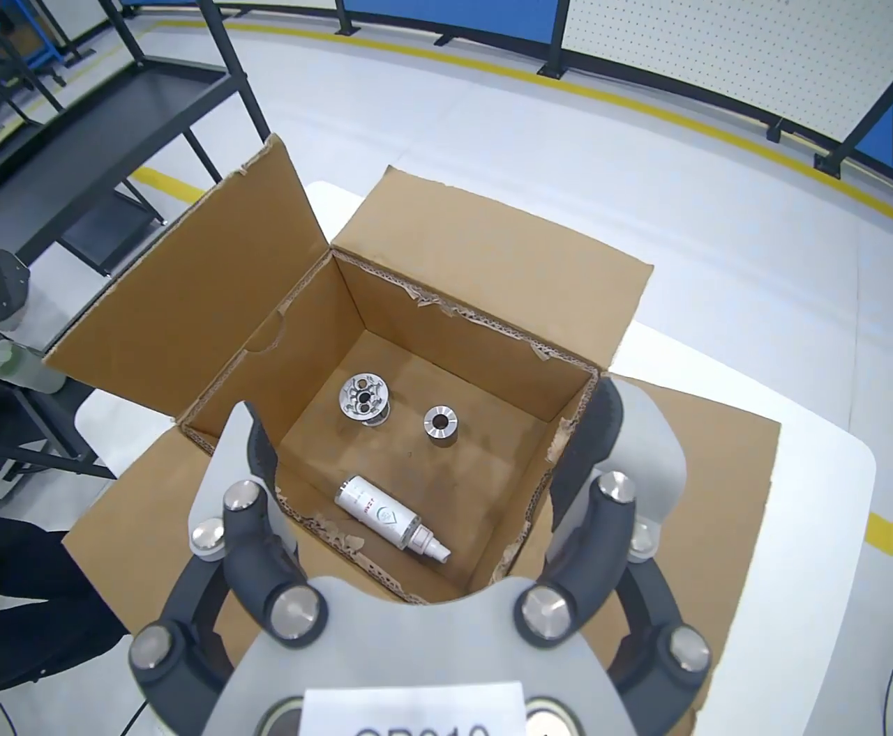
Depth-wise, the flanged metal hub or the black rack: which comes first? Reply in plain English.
The flanged metal hub is closest.
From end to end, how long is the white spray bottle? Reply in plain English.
It measures roughly 13.4cm.
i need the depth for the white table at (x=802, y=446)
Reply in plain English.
That's 38.8cm.
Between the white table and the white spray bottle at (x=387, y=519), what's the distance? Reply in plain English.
51.5cm or so.
